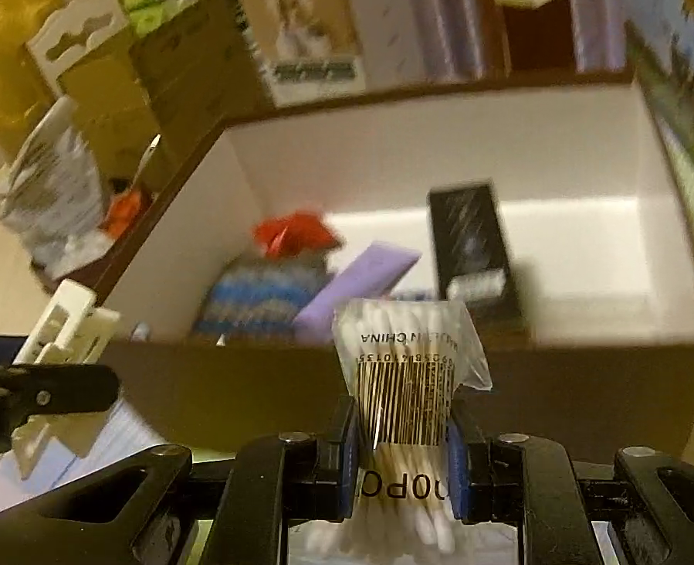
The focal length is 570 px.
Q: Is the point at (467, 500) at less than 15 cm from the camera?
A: Yes
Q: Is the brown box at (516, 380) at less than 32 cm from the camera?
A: Yes
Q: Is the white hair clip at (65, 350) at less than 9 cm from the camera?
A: No
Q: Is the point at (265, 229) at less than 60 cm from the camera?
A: Yes
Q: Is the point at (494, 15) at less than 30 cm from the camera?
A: No
